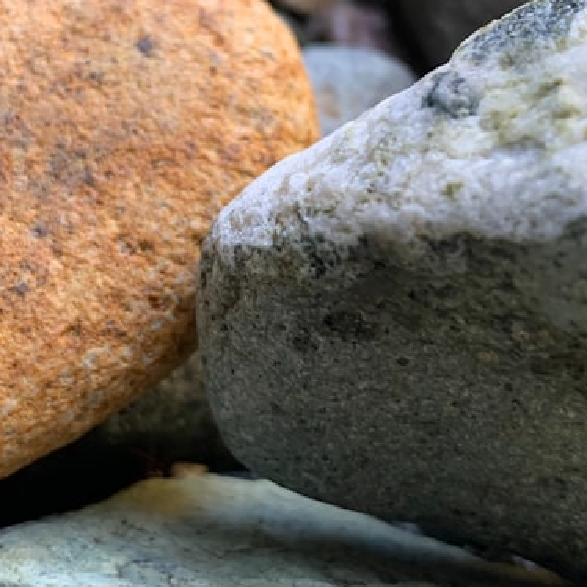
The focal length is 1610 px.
1. Distance of the gray triangular rock located at <487, 305> from the lens? Answer in centimeters.
~17.4 cm
2. I want to know how far the spot at pixel <357, 309> is from the camera. Answer in centimeters.
~18.4 cm
3. From the camera's point of view, is the spot at pixel <77, 54> more than 10 cm away?
Yes
4. If you measured from the camera, would the spot at pixel <374, 457> or the spot at pixel <532, 253> be closer?
The spot at pixel <532, 253>
